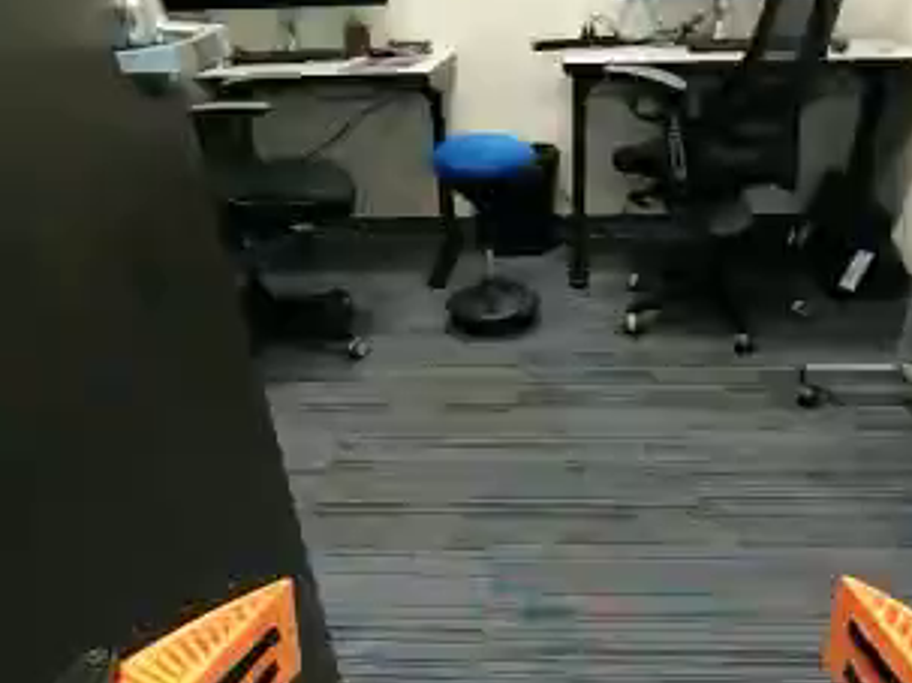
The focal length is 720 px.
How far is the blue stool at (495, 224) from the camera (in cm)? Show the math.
Real span ≈ 63.8 cm
Endpoints: (487, 134), (506, 335)
Span in pixels = √((506 - 487)² + (335 - 134)²) = 202 px
Depth = focal length × real span / span in pixels = 720 × 63.8 / 202 = 227.4 cm
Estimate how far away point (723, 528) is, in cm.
160.6
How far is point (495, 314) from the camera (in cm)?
244.7
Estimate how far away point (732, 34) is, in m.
2.742
